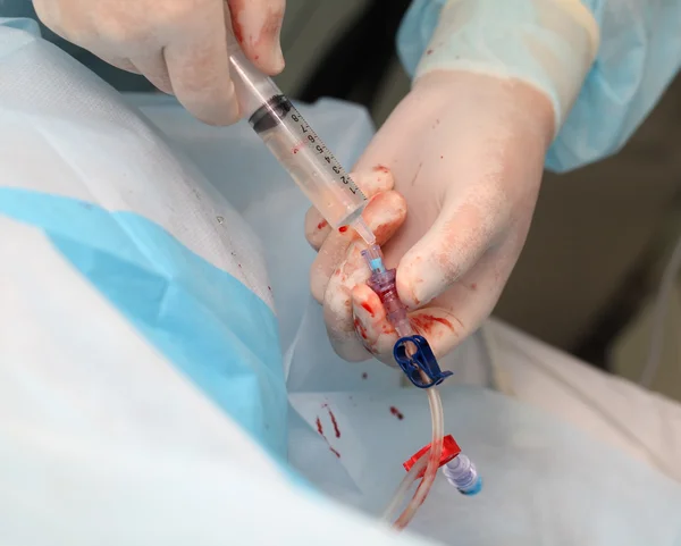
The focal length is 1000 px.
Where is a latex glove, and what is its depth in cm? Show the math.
Pixel: (446, 217)
Edge pixels: (351, 360), (512, 81)
Size in the image = sqrt((512 - 351)^2 + (360 - 81)^2) = 322 px
Real size: about 15.2 cm
Depth = focal length * real size / size in the image = 1000 * 15.2 / 322 = 47.2 cm
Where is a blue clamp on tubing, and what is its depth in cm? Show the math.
Pixel: (419, 362)
Edge pixels: (397, 339), (438, 384)
Size in the image = sqrt((438 - 397)^2 + (384 - 339)^2) = 61 px
Real size: about 2.5 cm
Depth = focal length * real size / size in the image = 1000 * 2.5 / 61 = 41.0 cm
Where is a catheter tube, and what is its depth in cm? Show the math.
Pixel: (429, 468)
Edge pixels: (403, 528), (436, 387)
Size in the image = sqrt((436 - 403)^2 + (528 - 387)^2) = 145 px
Real size: about 6.0 cm
Depth = focal length * real size / size in the image = 1000 * 6.0 / 145 = 41.4 cm
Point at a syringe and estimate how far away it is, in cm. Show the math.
Pixel: (297, 147)
Edge pixels: (229, 56), (370, 244)
Size in the image = sqrt((370 - 229)^2 + (244 - 56)^2) = 235 px
Real size: about 10.6 cm
Depth = focal length * real size / size in the image = 1000 * 10.6 / 235 = 45.1 cm
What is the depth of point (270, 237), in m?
0.53
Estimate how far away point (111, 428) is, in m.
0.33
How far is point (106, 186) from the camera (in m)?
0.39
